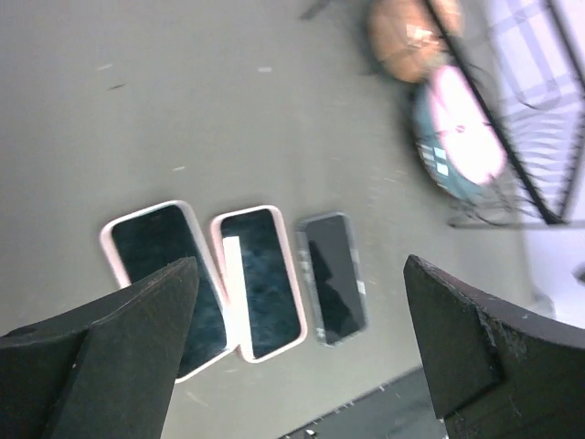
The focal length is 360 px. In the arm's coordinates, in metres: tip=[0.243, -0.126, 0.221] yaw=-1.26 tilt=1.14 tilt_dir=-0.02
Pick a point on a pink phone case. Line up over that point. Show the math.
Pink phone case: at (236, 294)
Going straight down, the gripper lands at: (167, 272)
Gap right in the image ≈ 0.065 m
Gap up in the image ≈ -0.022 m
Image right, in the arm's axes = (cos(yaw), sin(yaw)) = (cos(-1.26), sin(-1.26)) = (0.306, -0.952)
Image up, in the arm's axes = (-sin(yaw), cos(yaw)) = (0.952, 0.306)
Move = gap right · image right + gap up · image up = 0.065 · (0.306, -0.952) + (-0.022) · (0.952, 0.306) = (-0.001, -0.069) m
Goal = tip + move = (0.243, -0.126) + (-0.001, -0.069) = (0.242, -0.195) m
Length of the move = √((-0.001)² + (-0.069)²) = 0.069 m
Already lined up (within 0.02 m)? 0.069 ≥ 0.02, so no
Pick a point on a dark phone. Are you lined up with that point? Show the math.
Dark phone: at (334, 283)
Going straight down, the gripper lands at: (167, 272)
Gap right in the image ≈ 0.192 m
Gap up in the image ≈ -0.011 m
Image right, in the arm's axes = (cos(yaw), sin(yaw)) = (cos(-1.26), sin(-1.26)) = (0.306, -0.952)
Image up, in the arm's axes = (-sin(yaw), cos(yaw)) = (0.952, 0.306)
Move = gap right · image right + gap up · image up = 0.192 · (0.306, -0.952) + (-0.011) · (0.952, 0.306) = (0.048, -0.186) m
Goal = tip + move = (0.243, -0.126) + (0.048, -0.186) = (0.291, -0.312) m
Length of the move = √(0.048² + (-0.186)²) = 0.192 m
Lined up (within 0.02 m)? 0.192 ≥ 0.02, so no
